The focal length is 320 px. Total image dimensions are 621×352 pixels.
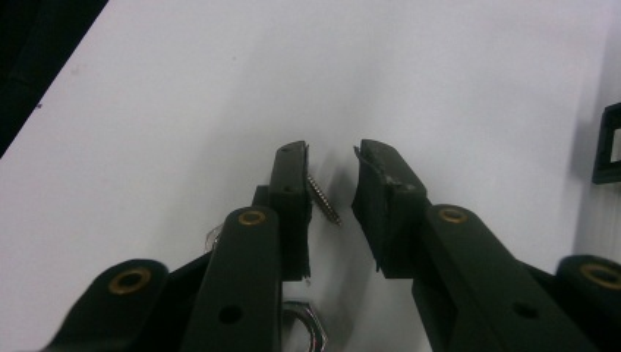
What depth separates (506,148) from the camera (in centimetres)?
11.0

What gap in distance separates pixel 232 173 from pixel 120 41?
0.080 metres

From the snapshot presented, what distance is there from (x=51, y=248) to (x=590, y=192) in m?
0.181

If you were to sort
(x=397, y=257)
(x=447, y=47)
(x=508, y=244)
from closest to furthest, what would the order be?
(x=397, y=257), (x=508, y=244), (x=447, y=47)

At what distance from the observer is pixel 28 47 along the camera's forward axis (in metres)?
0.153

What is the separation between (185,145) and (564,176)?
13.2cm

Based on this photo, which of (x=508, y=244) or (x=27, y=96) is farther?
(x=27, y=96)

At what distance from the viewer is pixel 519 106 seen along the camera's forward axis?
11.4 centimetres

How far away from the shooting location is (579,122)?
0.111 meters

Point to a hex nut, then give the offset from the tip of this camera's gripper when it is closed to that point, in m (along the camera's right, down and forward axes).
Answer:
[308,326], offset (-0.009, 0.037, -0.021)

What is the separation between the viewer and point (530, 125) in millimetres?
112

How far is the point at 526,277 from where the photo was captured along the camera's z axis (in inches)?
2.15

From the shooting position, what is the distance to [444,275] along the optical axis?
0.198 ft

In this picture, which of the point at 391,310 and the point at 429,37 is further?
the point at 429,37

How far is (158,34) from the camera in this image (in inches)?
5.29

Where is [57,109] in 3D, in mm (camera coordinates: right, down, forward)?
(-100, -26, 125)

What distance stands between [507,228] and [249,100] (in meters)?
0.100

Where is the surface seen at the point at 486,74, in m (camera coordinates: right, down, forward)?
(0.067, -0.038, 0.119)

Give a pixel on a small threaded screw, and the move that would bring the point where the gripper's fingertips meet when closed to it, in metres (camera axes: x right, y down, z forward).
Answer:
[322, 200], offset (-0.005, 0.002, -0.005)
